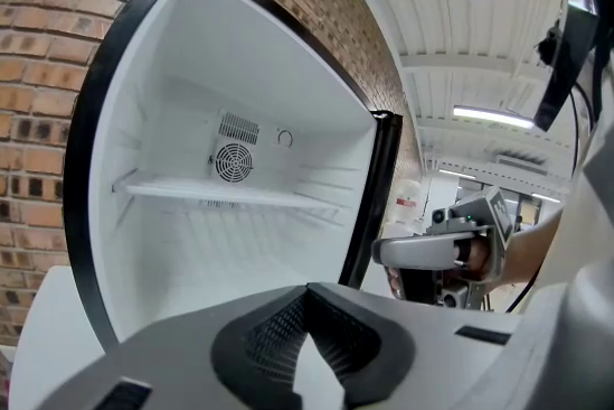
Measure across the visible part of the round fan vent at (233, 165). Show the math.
Actual size ≈ 8.0 cm
Edges: (233, 143), (233, 182)
Size in the image = 182 - 143 = 39 px
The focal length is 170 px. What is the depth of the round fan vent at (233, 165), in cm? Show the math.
Depth = focal length × actual size / size in the image = 170 × 8.0 / 39 = 34.9 cm
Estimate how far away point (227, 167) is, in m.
0.324
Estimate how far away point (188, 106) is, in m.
0.241
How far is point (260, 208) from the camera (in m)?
0.418
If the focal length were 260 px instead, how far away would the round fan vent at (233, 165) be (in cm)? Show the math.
Depth = focal length × actual size / size in the image = 260 × 8.0 / 39 = 53.3 cm
